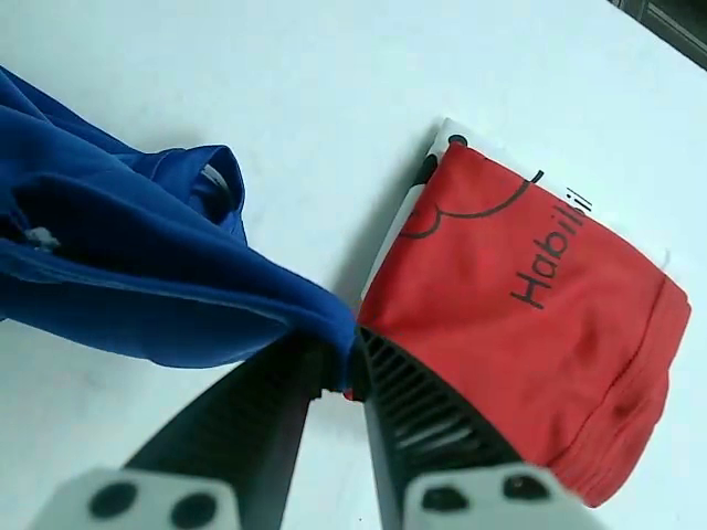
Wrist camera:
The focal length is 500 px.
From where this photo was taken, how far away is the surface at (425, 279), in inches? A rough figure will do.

9

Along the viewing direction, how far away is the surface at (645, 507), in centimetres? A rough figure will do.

30

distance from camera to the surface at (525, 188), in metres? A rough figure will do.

0.26

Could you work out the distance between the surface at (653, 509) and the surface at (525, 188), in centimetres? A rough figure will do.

21

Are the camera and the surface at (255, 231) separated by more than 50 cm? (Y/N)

N

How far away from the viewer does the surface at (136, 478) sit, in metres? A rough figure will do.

0.08

